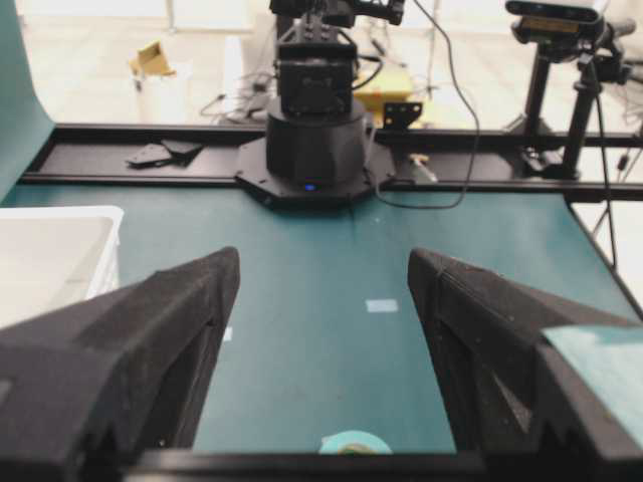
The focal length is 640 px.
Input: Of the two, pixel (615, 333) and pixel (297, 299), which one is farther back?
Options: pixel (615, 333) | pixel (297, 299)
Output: pixel (297, 299)
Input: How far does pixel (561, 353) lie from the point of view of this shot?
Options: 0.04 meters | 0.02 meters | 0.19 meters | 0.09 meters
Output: 0.09 meters
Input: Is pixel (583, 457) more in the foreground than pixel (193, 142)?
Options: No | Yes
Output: Yes
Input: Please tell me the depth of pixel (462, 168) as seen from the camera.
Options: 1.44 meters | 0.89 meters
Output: 0.89 meters
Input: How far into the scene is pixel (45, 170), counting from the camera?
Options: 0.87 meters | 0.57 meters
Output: 0.87 meters
